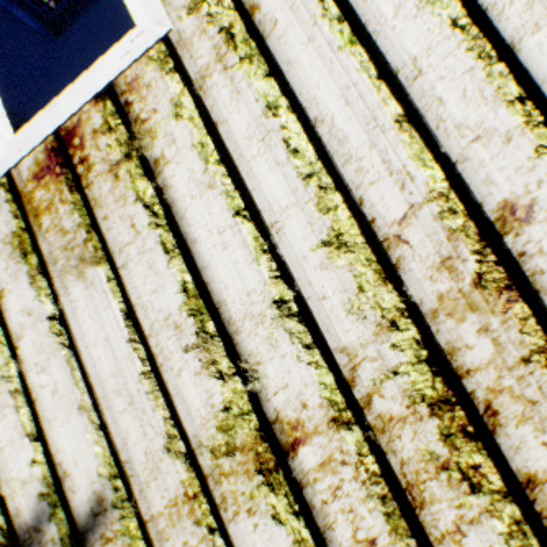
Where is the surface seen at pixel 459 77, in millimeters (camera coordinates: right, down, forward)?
(470, -487, 1343)

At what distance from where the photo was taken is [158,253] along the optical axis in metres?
1.64

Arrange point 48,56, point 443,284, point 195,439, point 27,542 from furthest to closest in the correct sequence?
point 48,56
point 27,542
point 195,439
point 443,284

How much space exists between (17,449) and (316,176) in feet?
4.41

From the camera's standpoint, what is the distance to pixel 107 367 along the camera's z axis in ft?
5.44

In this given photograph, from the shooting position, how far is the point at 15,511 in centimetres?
173

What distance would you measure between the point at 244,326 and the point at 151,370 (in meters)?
0.34

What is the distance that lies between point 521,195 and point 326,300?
0.54 metres

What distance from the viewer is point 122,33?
5.26 m

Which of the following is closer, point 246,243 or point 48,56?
point 246,243

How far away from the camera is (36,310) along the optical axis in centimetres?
182

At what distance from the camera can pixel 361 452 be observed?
1.30 meters

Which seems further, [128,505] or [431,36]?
[128,505]

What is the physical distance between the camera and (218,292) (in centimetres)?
153

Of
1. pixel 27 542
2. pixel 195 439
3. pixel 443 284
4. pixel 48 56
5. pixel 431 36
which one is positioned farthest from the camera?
pixel 48 56

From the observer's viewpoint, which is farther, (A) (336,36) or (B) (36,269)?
(B) (36,269)

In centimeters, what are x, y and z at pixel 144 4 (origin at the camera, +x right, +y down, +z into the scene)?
(-41, -86, 179)

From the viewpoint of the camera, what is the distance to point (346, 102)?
57.5 inches

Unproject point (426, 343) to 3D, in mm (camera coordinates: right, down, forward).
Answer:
(380, 175, 1273)

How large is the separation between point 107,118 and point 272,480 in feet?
4.18

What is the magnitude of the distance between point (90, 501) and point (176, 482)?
1.07 feet

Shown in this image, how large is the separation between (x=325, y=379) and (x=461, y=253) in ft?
1.54

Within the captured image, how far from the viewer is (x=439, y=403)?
4.06ft
